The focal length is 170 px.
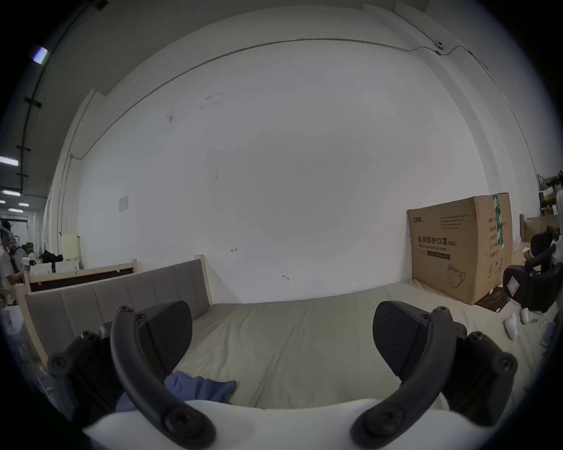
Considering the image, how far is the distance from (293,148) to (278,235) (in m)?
0.619

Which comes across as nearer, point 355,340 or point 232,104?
point 355,340

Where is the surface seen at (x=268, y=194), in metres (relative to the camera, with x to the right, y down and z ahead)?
(-0.087, -0.211, 1.101)

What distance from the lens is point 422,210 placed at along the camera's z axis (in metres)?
0.809

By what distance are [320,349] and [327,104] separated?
156.0 cm

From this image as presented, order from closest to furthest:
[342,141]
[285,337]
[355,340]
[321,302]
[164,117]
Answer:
[355,340]
[285,337]
[321,302]
[342,141]
[164,117]

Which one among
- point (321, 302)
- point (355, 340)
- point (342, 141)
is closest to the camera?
point (355, 340)

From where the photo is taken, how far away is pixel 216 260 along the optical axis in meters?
1.127

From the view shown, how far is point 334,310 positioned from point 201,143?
154.0 cm

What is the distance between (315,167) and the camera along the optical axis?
3.518 ft

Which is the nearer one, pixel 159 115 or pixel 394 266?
pixel 394 266

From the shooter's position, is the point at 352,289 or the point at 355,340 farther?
the point at 352,289

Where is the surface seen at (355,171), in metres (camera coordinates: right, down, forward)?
(0.509, -0.372, 1.037)

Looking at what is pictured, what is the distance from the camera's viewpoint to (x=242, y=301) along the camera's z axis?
1.093m

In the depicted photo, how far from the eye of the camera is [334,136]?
3.485 feet

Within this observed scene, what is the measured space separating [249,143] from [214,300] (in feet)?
3.966

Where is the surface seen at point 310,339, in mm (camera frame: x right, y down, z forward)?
(119, 468, 580)

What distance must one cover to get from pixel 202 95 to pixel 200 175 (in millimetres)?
939

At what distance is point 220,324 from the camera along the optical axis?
2.543ft

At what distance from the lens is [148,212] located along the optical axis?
3.979 feet

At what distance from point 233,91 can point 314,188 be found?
47.99 inches

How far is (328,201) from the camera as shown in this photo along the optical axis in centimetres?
105.5

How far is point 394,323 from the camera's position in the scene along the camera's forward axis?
0.062 meters
